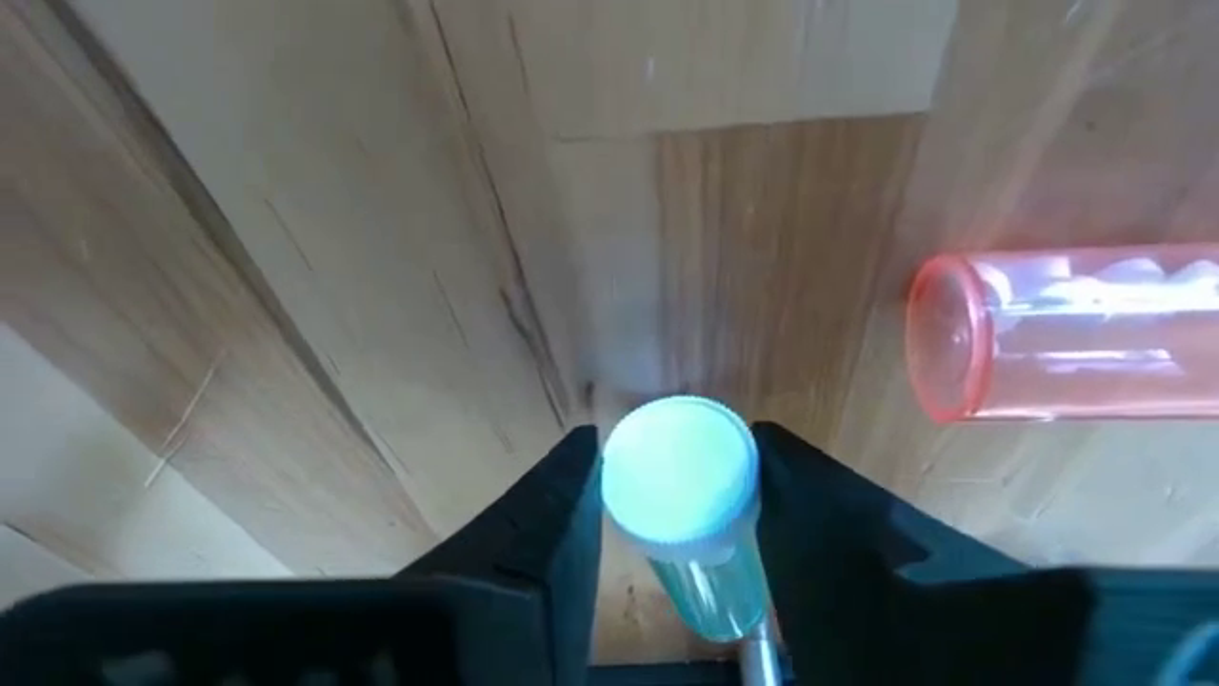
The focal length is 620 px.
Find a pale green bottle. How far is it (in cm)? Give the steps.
Location: (680, 500)
Edge pixels: (617, 526), (757, 515)
Size in the image = √((757 - 617)² + (526 - 515)²) = 140 px
Physical size ≈ 2.2 cm
Distance = focal length × physical size / size in the image = 620 × 2.2 / 140 = 9.7 cm
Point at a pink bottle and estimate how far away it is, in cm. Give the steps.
Location: (1067, 363)
Edge pixels: (1061, 250), (1064, 418)
Size in the image = √((1064 - 1061)² + (418 - 250)²) = 168 px
Physical size ≈ 2.3 cm
Distance = focal length × physical size / size in the image = 620 × 2.3 / 168 = 8.5 cm
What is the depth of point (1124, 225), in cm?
8.5
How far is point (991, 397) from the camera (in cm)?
8.1
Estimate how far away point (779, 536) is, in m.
0.09
